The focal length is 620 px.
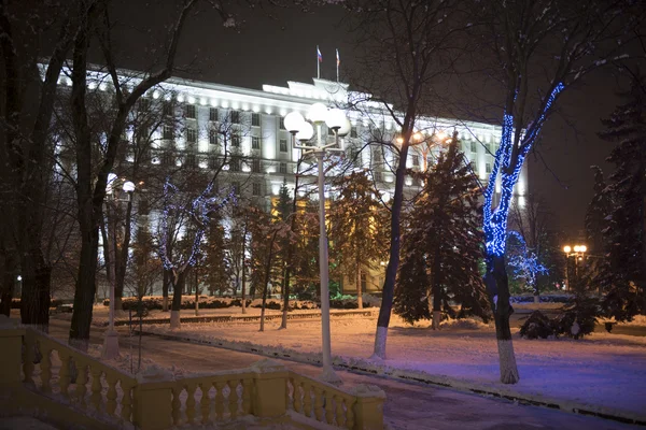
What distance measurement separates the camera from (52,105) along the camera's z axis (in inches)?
475

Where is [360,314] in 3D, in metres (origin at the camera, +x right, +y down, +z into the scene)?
(2.71, 7.26, 45.03)

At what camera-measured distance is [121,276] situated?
30188 mm

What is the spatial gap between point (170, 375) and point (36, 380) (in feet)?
10.0

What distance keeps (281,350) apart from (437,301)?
12769 millimetres

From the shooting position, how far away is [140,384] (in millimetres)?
6941

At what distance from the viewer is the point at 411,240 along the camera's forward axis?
107 feet

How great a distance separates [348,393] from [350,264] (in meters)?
41.8

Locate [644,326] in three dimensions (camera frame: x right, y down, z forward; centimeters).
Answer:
(1501, 521, 2888)

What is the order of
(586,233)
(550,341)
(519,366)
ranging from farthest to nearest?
1. (586,233)
2. (550,341)
3. (519,366)

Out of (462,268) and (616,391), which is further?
(462,268)

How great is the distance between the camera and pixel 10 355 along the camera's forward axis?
7.34 metres

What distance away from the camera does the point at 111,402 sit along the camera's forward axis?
7207 millimetres

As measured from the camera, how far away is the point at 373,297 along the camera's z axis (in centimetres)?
5888

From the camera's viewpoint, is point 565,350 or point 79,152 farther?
point 565,350

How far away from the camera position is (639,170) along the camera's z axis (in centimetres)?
3103

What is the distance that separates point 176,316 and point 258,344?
10.8m

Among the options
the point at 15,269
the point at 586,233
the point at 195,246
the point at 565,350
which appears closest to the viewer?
the point at 15,269

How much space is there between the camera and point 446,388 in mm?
14258

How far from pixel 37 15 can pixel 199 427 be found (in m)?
7.95

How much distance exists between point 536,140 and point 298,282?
37851mm

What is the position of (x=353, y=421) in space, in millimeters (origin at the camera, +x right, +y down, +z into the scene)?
(446, 3010, 8977)

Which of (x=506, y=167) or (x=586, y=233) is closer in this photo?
(x=506, y=167)
